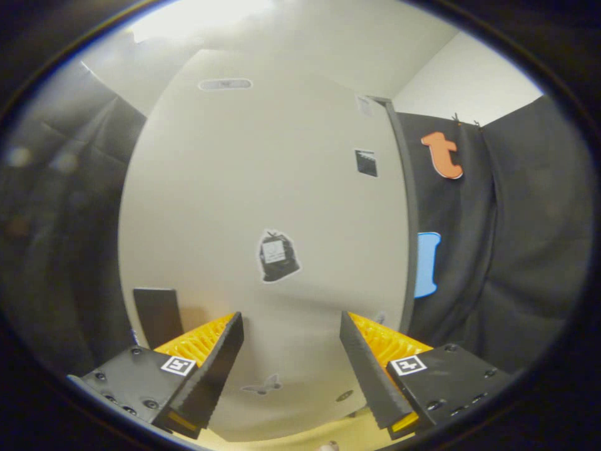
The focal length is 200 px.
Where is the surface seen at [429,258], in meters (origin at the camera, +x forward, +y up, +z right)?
(0.759, -0.158, 0.565)

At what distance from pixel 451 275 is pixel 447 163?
2.008ft

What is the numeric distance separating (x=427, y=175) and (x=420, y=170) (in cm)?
4.4

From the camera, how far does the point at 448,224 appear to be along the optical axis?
2.483 feet

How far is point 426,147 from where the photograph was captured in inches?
31.07

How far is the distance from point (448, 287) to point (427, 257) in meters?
0.220

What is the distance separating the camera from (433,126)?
782 millimetres

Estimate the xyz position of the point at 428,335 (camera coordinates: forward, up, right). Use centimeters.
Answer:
(73.8, -62.5, 64.9)

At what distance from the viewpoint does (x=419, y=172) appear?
79.4 centimetres

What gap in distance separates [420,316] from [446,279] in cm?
23.3

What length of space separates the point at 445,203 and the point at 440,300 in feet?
1.695

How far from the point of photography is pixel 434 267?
29.82 inches

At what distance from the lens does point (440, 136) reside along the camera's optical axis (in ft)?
2.539

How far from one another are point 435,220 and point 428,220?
0.122ft

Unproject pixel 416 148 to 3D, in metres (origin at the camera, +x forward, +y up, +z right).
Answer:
(0.800, 0.428, 0.546)

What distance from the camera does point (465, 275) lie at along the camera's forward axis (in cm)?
72.1

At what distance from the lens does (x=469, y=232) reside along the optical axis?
72.9 centimetres

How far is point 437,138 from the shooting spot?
77.7 cm
